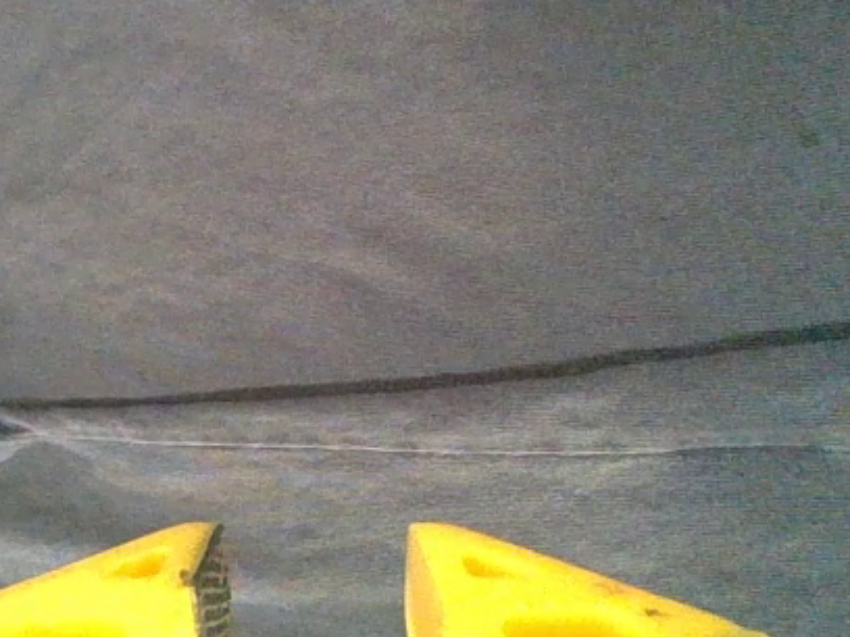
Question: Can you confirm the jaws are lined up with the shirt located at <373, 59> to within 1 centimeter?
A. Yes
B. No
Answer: B.

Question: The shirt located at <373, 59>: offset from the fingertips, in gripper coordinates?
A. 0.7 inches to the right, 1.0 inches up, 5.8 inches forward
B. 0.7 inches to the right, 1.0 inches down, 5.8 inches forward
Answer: A.

